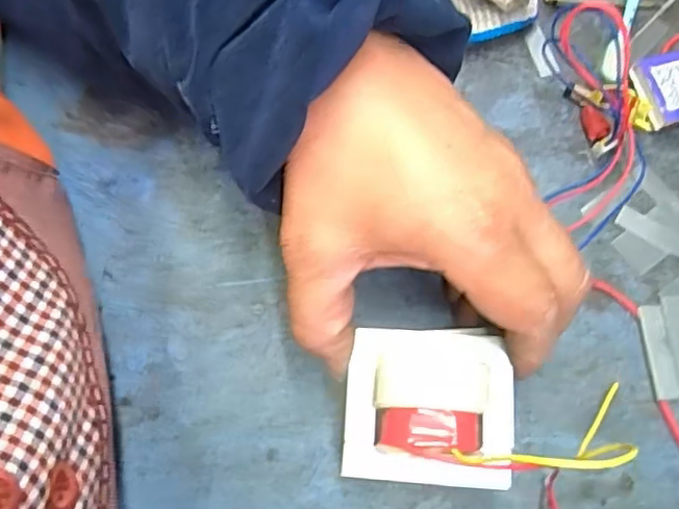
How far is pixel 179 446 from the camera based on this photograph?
28.4 cm

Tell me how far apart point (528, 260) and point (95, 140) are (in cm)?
23.4

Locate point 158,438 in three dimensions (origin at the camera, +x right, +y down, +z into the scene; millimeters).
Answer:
(-81, 83, 285)

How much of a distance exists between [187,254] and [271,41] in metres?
0.133

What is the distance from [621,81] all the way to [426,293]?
0.491ft

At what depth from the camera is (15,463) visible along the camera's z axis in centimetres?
17.8

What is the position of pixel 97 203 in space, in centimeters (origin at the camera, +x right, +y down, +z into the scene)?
(-12.2, -2.6, 32.1)

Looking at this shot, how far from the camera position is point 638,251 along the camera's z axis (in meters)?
0.299

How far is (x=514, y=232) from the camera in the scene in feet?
0.699

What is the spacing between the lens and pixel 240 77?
21.7 centimetres

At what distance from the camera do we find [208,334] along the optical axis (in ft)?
0.976

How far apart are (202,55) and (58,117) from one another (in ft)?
0.491

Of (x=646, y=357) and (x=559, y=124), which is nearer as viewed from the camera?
(x=646, y=357)

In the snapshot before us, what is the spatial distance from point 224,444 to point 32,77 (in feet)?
0.733

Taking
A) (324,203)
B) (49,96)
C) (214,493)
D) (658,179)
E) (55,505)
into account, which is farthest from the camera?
(49,96)

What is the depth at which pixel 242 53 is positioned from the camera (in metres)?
0.217

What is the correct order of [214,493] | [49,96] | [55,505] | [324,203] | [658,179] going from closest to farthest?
[55,505] < [324,203] < [214,493] < [658,179] < [49,96]

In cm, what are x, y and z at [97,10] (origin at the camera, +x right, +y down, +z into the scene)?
(-9.4, -9.5, 24.7)

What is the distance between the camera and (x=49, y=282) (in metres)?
0.233

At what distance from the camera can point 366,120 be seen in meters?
0.218

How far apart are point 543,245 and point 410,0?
0.331 ft

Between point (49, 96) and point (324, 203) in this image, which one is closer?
point (324, 203)

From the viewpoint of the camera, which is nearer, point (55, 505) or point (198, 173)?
point (55, 505)
